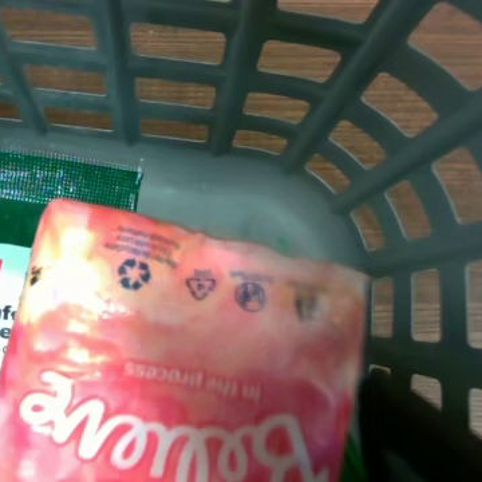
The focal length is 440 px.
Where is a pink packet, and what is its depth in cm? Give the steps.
Pixel: (184, 334)
Edges: (10, 337), (351, 416)
Span in the image = sqrt((351 - 10)^2 + (416 - 337)^2) = 350 px
True span: about 5.5 cm
Depth = focal length * true span / span in the image = 440 * 5.5 / 350 = 6.9 cm
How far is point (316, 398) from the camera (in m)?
0.068
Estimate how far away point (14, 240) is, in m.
0.164
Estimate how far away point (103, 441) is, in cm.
6.3
